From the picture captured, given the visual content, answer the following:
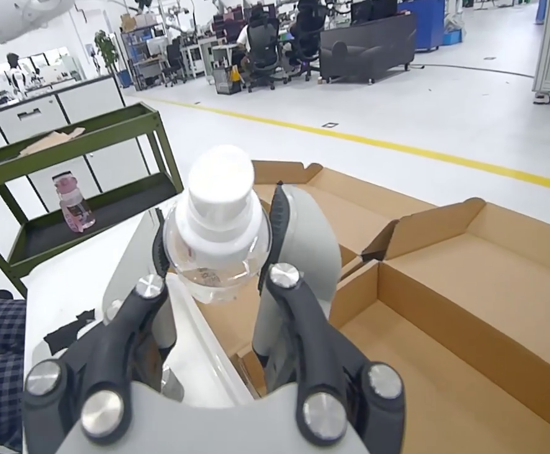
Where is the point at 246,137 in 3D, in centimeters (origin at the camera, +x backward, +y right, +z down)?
(-273.1, -28.5, -84.3)

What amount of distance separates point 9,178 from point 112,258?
0.476m

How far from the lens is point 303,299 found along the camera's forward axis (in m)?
0.087

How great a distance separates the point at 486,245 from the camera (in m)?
0.468

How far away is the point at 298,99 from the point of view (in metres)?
3.393

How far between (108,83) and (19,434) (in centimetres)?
185.8

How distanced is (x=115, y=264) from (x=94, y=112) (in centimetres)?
161.2

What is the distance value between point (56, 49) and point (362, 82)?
18.071 feet

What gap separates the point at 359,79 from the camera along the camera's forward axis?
11.405 feet

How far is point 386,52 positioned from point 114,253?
11.852ft

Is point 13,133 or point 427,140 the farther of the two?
point 427,140

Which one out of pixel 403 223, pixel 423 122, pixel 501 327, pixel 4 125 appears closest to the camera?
pixel 501 327

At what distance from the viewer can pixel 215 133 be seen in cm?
295.5

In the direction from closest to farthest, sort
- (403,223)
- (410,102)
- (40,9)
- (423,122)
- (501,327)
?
(501,327)
(403,223)
(40,9)
(423,122)
(410,102)

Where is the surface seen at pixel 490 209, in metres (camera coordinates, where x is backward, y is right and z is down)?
(-0.500, 0.333, -0.028)

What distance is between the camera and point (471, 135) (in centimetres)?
205.8

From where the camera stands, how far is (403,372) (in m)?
0.349

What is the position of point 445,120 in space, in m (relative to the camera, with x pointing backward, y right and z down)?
(-2.299, 1.245, -0.790)

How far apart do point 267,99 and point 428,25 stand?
7.308 feet

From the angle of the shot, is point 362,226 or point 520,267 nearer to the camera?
point 520,267

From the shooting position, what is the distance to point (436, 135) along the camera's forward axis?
84.54 inches

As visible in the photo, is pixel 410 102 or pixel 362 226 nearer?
pixel 362 226

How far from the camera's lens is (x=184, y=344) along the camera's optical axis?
410mm
